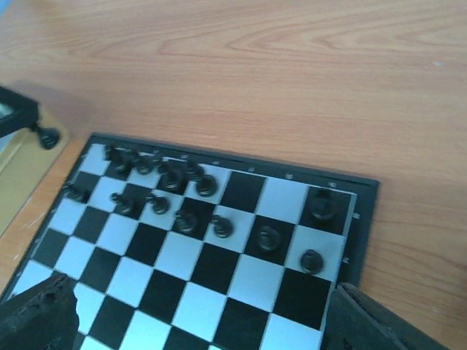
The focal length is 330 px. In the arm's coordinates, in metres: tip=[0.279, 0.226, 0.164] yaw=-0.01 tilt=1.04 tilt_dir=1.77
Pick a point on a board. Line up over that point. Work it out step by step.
Board: at (180, 306)
Spot straight below the gripper: (276, 333)
Offset right in the image ≈ -0.066 m
Offset up in the image ≈ 0.019 m
Image right, in the arm's axes = (cos(yaw), sin(yaw)) = (cos(-0.01), sin(-0.01)) = (1.000, -0.010)
Image up, in the arm's axes = (-sin(yaw), cos(yaw)) = (0.010, 1.000)
Move = offset right × image right + offset up × image up = -0.066 × (1.000, -0.010) + 0.019 × (0.010, 1.000) = (-0.066, 0.020) m
Goal = tip + move = (0.279, 0.226) + (-0.066, 0.020) = (0.213, 0.246) m
Distance to move = √((-0.066)² + 0.020²) = 0.069 m
Lined up to begin with (within 0.02 m)? 0.069 ≥ 0.02, so no
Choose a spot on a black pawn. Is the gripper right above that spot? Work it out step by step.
Black pawn: at (311, 259)
Spot straight below the gripper: (276, 333)
Offset right in the image ≈ 0.029 m
Offset up in the image ≈ 0.043 m
Image right, in the arm's axes = (cos(yaw), sin(yaw)) = (cos(-0.01), sin(-0.01)) = (1.000, -0.010)
Image up, in the arm's axes = (-sin(yaw), cos(yaw)) = (0.010, 1.000)
Move = offset right × image right + offset up × image up = 0.029 × (1.000, -0.010) + 0.043 × (0.010, 1.000) = (0.029, 0.043) m
Goal = tip + move = (0.279, 0.226) + (0.029, 0.043) = (0.308, 0.269) m
Distance to move = √(0.029² + 0.043²) = 0.052 m
Lined up (within 0.02 m)? 0.052 ≥ 0.02, so no
